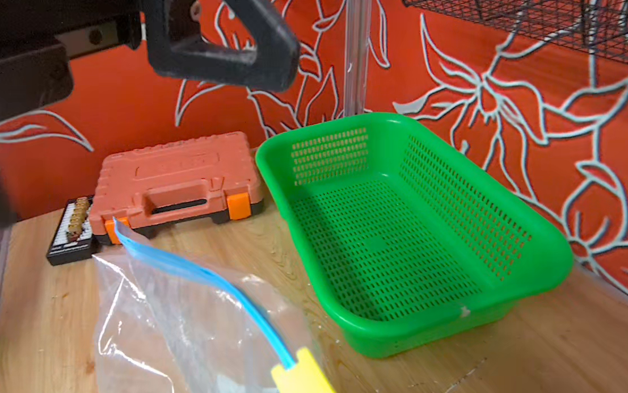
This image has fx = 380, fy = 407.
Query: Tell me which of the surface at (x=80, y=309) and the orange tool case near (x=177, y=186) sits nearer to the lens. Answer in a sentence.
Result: The surface at (x=80, y=309) is the nearer one.
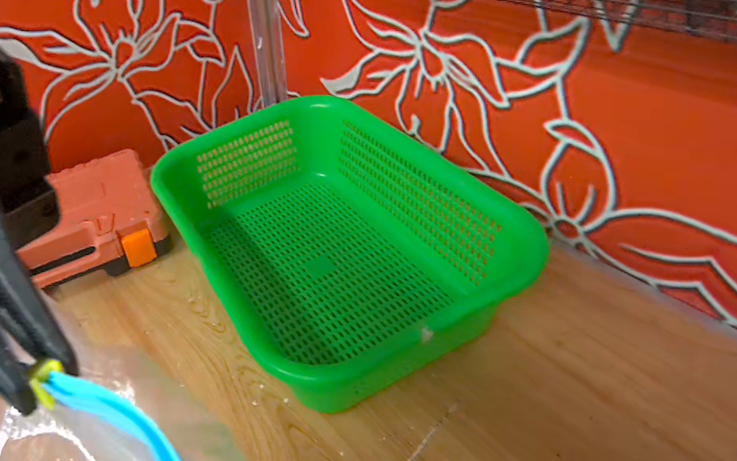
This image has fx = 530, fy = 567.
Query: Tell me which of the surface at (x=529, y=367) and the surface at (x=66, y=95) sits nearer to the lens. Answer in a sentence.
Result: The surface at (x=529, y=367) is the nearer one.
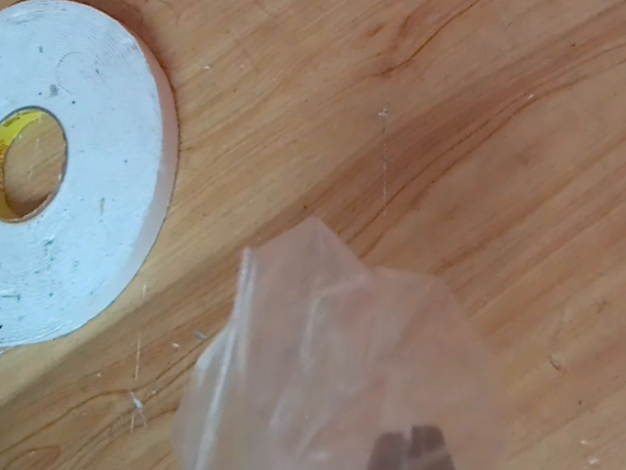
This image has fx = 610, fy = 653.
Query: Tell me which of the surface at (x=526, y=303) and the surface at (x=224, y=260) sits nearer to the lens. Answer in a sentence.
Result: The surface at (x=526, y=303) is the nearer one.
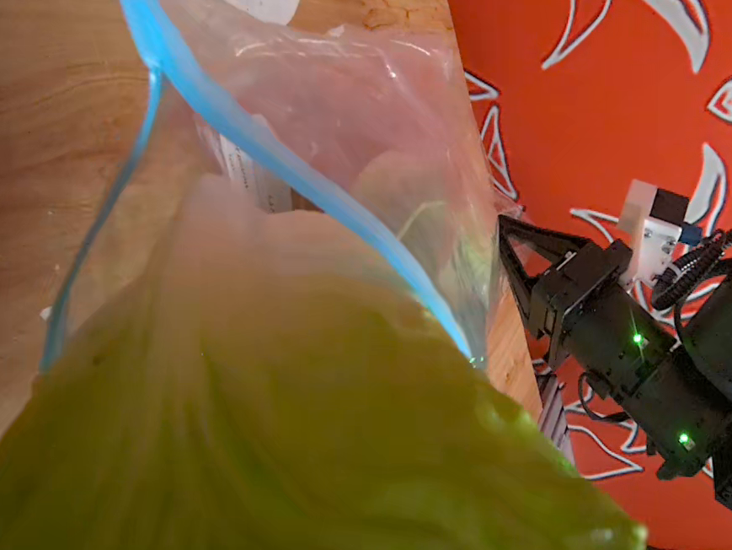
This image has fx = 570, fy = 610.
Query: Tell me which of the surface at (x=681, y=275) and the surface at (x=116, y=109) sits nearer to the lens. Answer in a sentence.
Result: The surface at (x=116, y=109) is the nearer one.
